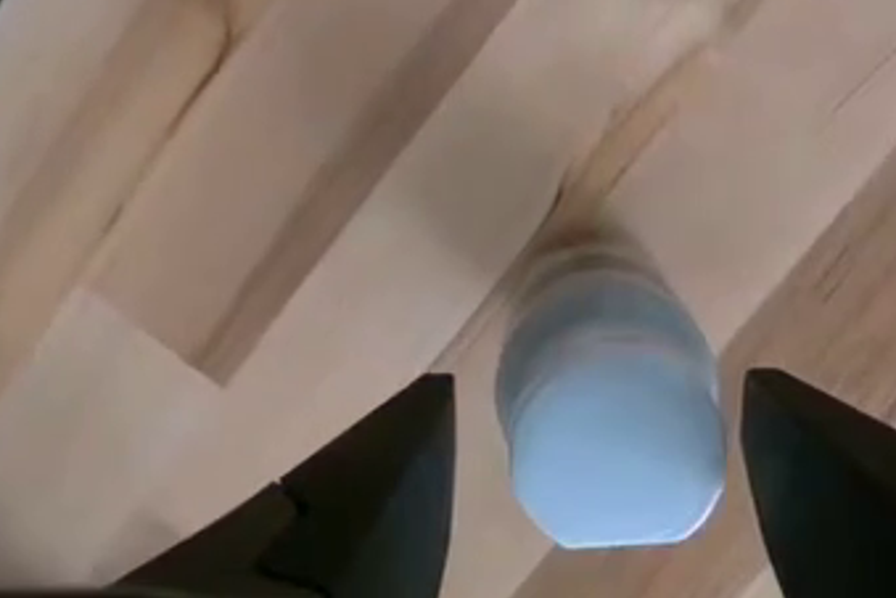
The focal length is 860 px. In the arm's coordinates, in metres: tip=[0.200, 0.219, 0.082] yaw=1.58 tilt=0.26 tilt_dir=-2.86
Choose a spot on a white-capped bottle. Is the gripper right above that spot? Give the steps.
White-capped bottle: at (611, 414)
Going straight down, the gripper lands at: (613, 364)
Gap right in the picture: about 0.000 m
Gap up in the picture: about -0.008 m
Picture right, in the arm's axes = (cos(yaw), sin(yaw)) = (cos(1.58), sin(1.58)) = (-0.009, 1.000)
Picture up, in the arm's axes = (-sin(yaw), cos(yaw)) = (-1.000, -0.009)
Move = gap right * picture right + gap up * picture up = 0.000 * (-0.009, 1.000) + (-0.008) * (-1.000, -0.009) = (0.008, 0.000) m
Goal = tip + move = (0.200, 0.219) + (0.008, 0.000) = (0.208, 0.219) m
Distance to move = sqrt(0.008^2 + 0.000^2) = 0.008 m
Lined up (within 0.02 m)? 0.008 < 0.02, so yes
